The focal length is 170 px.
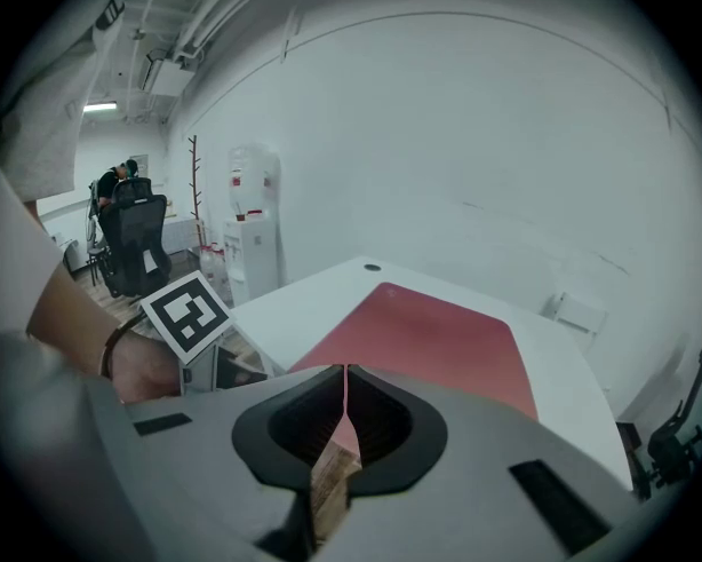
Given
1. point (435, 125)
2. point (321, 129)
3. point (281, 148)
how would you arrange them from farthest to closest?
point (281, 148)
point (321, 129)
point (435, 125)

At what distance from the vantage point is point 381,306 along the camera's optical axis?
1.368ft

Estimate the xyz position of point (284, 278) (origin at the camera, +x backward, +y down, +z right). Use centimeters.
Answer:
(-126.3, -1.6, -50.7)

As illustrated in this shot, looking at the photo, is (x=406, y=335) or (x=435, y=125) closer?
(x=406, y=335)

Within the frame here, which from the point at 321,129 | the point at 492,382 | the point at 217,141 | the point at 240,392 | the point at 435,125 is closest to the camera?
the point at 240,392

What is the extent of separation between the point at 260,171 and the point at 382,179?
77.3cm

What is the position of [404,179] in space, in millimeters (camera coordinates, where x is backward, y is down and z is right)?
(-673, -445, 232)

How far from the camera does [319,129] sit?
0.750 metres

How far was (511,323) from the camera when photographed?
0.390 meters

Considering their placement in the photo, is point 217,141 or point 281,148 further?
point 217,141

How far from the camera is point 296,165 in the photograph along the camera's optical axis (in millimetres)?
892

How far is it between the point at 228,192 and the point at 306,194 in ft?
3.326

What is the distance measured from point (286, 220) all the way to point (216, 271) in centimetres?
108.8

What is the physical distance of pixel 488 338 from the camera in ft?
1.082

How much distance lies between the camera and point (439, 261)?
2.361 feet

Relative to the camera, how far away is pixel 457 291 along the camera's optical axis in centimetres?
54.9

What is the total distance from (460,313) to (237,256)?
1235 millimetres

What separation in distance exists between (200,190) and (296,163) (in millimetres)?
1749

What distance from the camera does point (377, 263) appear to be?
0.696 m

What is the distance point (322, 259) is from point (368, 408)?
3.224 ft

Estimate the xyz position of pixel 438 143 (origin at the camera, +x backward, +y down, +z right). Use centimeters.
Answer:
(-55.2, -56.4, 35.9)

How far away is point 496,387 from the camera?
8.45 inches

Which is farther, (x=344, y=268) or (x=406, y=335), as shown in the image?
(x=344, y=268)
